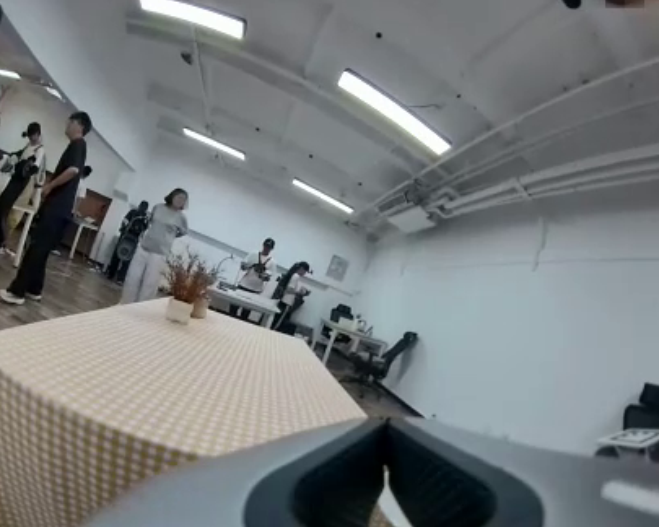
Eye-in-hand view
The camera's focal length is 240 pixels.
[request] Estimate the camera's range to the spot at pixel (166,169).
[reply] 196.1 in
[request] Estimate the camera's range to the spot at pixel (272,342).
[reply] 44.5 in
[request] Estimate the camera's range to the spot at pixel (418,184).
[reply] 125.7 in
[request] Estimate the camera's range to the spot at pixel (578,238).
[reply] 65.0 in
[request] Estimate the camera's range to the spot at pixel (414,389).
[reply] 111.8 in
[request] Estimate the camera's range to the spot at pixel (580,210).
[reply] 67.6 in
